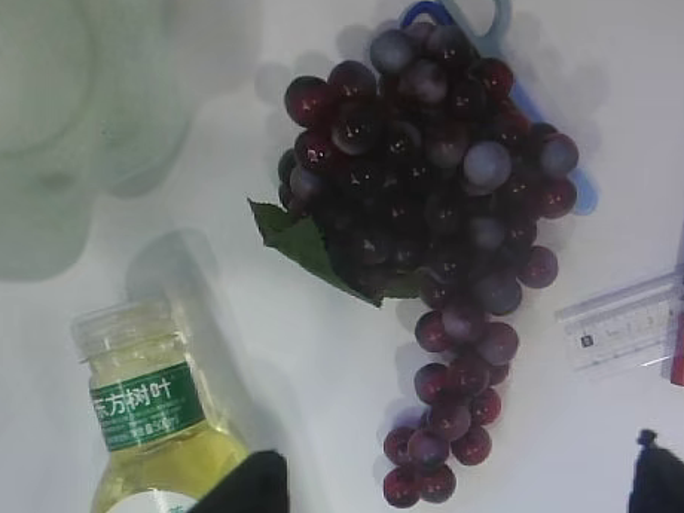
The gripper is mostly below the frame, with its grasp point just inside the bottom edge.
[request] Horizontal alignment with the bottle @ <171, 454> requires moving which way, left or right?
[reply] Going by the photo, left.
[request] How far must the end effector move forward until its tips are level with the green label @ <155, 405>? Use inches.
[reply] Around 6.7 in to go.
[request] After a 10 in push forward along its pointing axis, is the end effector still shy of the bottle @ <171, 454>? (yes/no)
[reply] No
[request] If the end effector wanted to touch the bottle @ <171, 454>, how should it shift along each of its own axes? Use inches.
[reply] Shift 4.6 in left, 3.6 in down and 6.3 in forward.
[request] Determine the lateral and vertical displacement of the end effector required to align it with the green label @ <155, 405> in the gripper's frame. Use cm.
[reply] Move 12.5 cm left and 7.4 cm down.
